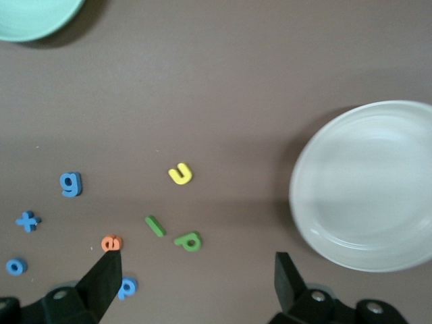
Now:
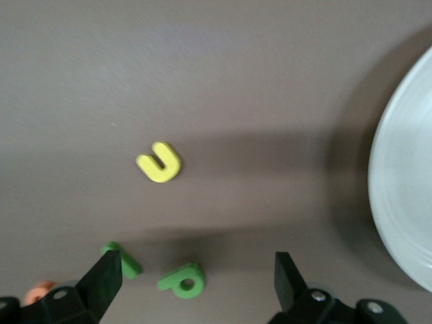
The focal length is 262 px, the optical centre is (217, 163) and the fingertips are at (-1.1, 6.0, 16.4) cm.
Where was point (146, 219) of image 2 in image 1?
[171, 204]
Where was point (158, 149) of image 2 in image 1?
[180, 167]
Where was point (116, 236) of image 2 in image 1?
[153, 212]
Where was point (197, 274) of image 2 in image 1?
[197, 237]
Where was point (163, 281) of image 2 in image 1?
[177, 239]
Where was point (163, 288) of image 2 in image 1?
[177, 243]
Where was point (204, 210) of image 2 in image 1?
[204, 201]
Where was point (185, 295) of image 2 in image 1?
[190, 249]
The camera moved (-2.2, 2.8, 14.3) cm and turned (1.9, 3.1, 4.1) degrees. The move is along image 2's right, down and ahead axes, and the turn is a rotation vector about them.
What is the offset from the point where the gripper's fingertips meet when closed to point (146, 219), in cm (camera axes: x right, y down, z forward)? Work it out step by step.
Match in image 1: (171, 204)
Lens distortion: small
With the camera's turn undone = (171, 204) rotated by (-1.9, -3.1, -4.1) degrees = (159, 217)
Parallax in x = 159 - 146 = 13 px
Pixels from centre = 159 - 217 = -58 px
Depth = (focal length * move right - pixels from centre * move ahead) / parallax = (262 * (-2.2) - (-58) * 14.3) / 13 = (-576.4 - (-829.4)) / 13 = 253 / 13 = 19.5 cm
Right of the camera = (x - centre x) * depth / focal length = (146 - 217) * 19.5 / 262 = -5.3 cm
Down from the camera = (y - centre y) * depth / focal length = (219 - 163) * 19.5 / 262 = 4.2 cm
Offset = (right, down, depth) - fingertips = (-5.3, 4.2, 19.5) - (-1.1, 6.0, 16.4) = (-4.2, -1.8, 3.1) cm
Between the fingers? no
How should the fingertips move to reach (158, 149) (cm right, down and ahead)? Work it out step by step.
Match in image 1: (180, 167)
Lens distortion: small
With the camera's turn undone = (180, 167) rotated by (-1.9, -3.1, -4.1) degrees = (166, 179)
Parallax in y = 179 - 149 = 30 px
Pixels from centre = 179 - 163 = 16 px
Depth = (focal length * move down - pixels from centre * move ahead) / parallax = (262 * 2.8 - 16 * 14.3) / 30 = (733.6 - 228.8) / 30 = 504.8 / 30 = 16.8 cm
Right of the camera = (x - centre x) * depth / focal length = (158 - 217) * 16.8 / 262 = -3.8 cm
Down from the camera = (y - centre y) * depth / focal length = (149 - 163) * 16.8 / 262 = -0.9 cm
Offset = (right, down, depth) - fingertips = (-3.8, -0.9, 16.8) - (-1.1, 6.0, 16.4) = (-2.7, -6.9, 0.4) cm
Between the fingers? no
